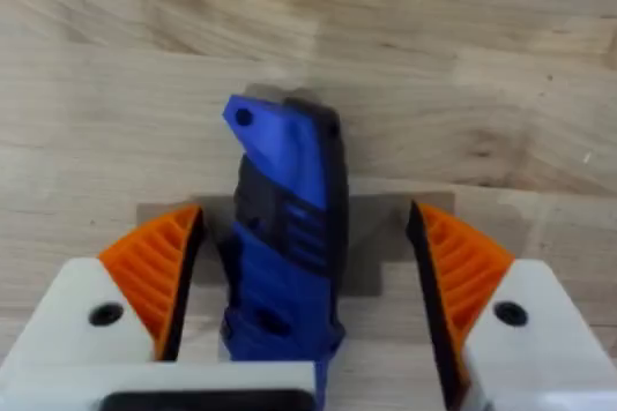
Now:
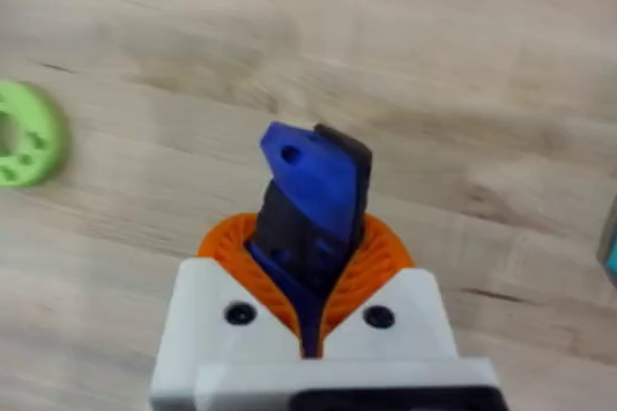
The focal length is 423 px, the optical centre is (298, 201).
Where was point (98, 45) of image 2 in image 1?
out of view
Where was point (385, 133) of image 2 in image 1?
[304, 52]
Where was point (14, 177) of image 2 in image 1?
out of view
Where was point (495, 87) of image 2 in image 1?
out of view
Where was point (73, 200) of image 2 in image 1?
out of view
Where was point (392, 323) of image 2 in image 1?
on the gripper
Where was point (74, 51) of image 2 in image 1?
out of view
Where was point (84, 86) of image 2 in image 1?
out of view
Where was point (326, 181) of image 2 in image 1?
moved
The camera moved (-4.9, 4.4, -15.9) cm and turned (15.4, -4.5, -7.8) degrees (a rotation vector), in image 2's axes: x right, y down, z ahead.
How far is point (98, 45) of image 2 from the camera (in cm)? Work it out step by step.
In image 1: out of view, so can't triangulate
Estimated depth ≈ 35.3 cm
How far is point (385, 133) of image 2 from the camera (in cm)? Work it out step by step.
In image 1: (304, 52)
Lens distortion: small
Corrected for the turn = (304, 52) rotated by (-15.4, 4.5, 7.8) degrees = (348, 175)
Shift in y = 175 - 133 = 42 px
Pixels from centre = 175 - 201 = -26 px
Depth = (focal length · move down - pixels from centre · move ahead) / shift = (423 · 4.4 - (-26) · (-15.9)) / 42 = (1861.2 - 413.4) / 42 = 1447.8 / 42 = 34.5 cm
